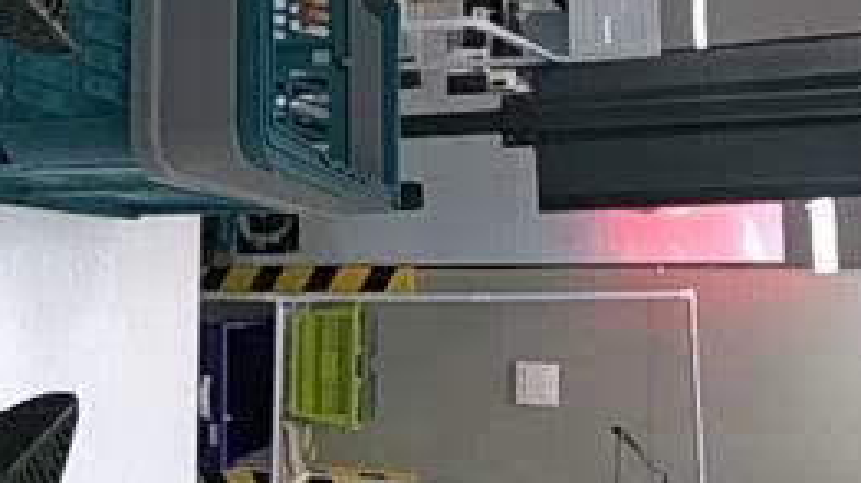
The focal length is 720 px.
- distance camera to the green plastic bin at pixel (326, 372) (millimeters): 1963
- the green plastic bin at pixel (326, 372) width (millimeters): 207
